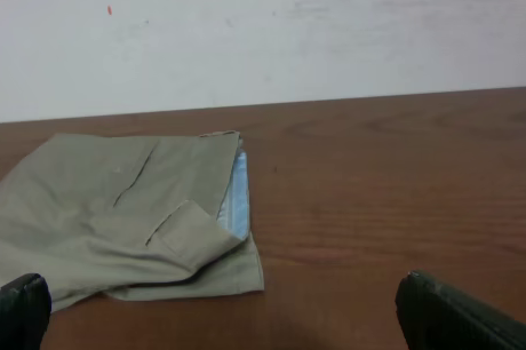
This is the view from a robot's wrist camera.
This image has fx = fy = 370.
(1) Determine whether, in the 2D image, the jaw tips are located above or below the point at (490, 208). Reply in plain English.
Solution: In the 2D image, the jaw tips are below the point at (490, 208).
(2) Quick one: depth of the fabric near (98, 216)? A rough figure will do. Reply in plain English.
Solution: The fabric near (98, 216) is at a depth of 355 mm.
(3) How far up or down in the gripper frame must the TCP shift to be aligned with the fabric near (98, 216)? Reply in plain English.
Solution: The gripper's vertical error to the fabric near (98, 216), expressed in its own frame, is 132 mm down.
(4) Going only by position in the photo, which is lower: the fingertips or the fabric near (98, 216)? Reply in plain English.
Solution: In the photo, the fingertips appear lower than the fabric near (98, 216).
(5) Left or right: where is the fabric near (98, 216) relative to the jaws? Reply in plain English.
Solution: Relative to the gripper, the fabric near (98, 216) is on the left.
